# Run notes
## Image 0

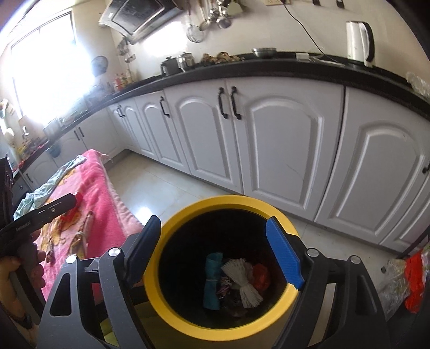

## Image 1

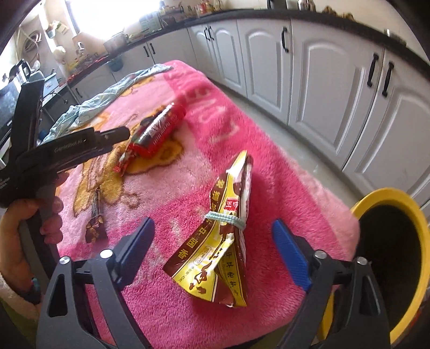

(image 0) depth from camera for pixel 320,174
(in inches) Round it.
19

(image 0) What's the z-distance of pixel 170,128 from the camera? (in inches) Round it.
36

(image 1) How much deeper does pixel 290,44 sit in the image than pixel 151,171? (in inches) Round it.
11

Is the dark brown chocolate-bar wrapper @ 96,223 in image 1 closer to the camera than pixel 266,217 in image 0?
yes

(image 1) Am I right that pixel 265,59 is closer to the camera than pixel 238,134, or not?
no

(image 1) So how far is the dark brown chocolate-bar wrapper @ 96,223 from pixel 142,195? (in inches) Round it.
3

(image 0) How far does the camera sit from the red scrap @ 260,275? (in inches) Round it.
14

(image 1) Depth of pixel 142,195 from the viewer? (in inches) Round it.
7

